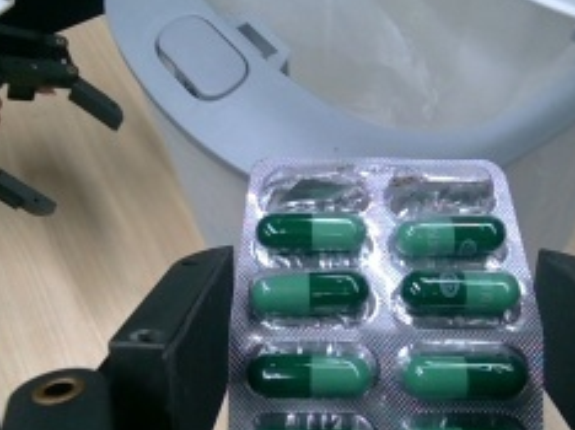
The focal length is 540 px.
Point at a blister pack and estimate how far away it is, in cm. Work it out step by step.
Position in the image: (384, 387)
Opposite edges: (232, 348), (541, 348)
Span in pixels = 541 - 232 = 309 px
Actual span ≈ 4.9 cm
Distance = focal length × actual span / span in pixels = 540 × 4.9 / 309 = 8.6 cm
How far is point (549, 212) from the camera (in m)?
0.212
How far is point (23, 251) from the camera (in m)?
0.434
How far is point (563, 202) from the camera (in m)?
0.216
